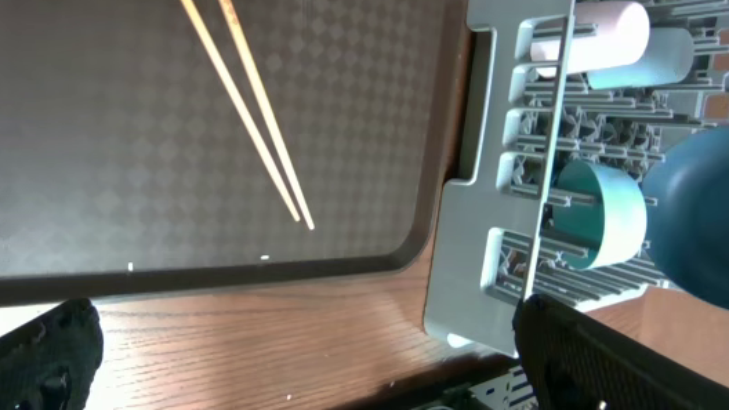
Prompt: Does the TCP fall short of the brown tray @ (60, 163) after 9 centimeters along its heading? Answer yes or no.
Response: yes

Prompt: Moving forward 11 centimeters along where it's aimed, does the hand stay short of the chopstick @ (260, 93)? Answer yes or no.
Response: yes

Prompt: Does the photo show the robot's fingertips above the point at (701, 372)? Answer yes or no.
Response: Yes.

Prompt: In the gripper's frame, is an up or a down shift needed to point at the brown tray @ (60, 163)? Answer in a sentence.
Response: Shift down.

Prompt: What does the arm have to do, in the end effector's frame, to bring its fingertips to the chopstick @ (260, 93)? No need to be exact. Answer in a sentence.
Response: You'd move 3 centimeters to the left, 3 centimeters down and 25 centimeters forward.

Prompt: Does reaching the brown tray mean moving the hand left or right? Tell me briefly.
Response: Left!

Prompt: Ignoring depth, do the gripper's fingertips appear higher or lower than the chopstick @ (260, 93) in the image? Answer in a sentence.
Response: In the image, the gripper's fingertips appear lower than the chopstick @ (260, 93).

